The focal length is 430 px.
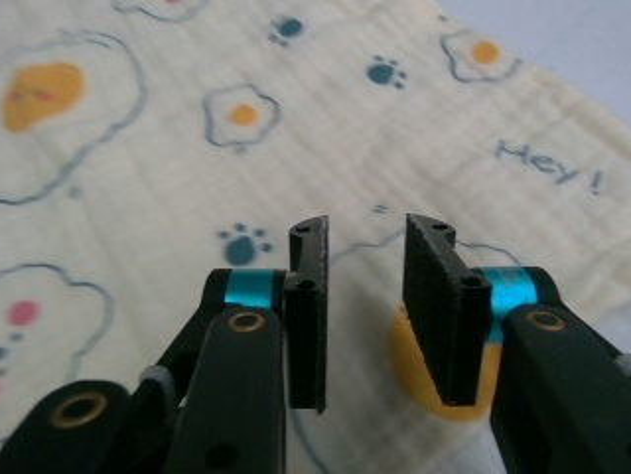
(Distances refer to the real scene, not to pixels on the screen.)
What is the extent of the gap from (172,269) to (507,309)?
0.316ft

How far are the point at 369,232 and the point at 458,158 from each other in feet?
0.131

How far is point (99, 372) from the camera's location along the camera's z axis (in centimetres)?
11.8

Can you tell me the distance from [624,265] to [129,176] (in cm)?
15.7

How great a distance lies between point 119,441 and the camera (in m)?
0.052

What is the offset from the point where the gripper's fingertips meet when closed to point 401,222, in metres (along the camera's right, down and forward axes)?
(0.016, -0.011, 0.019)

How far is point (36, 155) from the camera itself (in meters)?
0.159

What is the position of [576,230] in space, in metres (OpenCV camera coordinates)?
(0.077, -0.002, 0.124)

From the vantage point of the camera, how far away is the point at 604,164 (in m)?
0.133

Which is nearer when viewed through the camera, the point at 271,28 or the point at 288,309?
the point at 288,309

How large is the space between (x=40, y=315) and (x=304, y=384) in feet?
0.310

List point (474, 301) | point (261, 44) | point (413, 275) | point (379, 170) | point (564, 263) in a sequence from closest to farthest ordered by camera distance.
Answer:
point (474, 301) < point (413, 275) < point (564, 263) < point (379, 170) < point (261, 44)

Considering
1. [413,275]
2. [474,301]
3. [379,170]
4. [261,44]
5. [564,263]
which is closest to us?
[474,301]

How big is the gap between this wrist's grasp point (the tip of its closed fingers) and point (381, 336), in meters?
0.022

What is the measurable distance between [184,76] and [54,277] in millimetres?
90

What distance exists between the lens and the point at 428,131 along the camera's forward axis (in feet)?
0.481

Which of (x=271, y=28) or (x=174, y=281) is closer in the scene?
(x=174, y=281)

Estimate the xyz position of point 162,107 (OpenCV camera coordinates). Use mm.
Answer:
(-58, -49, 164)

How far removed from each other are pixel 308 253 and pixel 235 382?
0.115ft

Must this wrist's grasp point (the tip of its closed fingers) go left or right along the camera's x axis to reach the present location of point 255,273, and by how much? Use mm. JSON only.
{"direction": "left", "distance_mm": 22}

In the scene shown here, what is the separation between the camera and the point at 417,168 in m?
0.140

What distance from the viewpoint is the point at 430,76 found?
0.520 feet

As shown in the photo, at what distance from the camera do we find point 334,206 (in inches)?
5.35

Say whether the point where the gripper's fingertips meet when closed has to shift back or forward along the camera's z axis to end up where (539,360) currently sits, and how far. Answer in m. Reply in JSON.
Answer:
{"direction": "back", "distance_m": 0.055}

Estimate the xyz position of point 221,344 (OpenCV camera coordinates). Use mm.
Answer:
(-14, 16, 63)

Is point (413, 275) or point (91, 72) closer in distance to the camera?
point (413, 275)

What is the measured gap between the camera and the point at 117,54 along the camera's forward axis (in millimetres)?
182
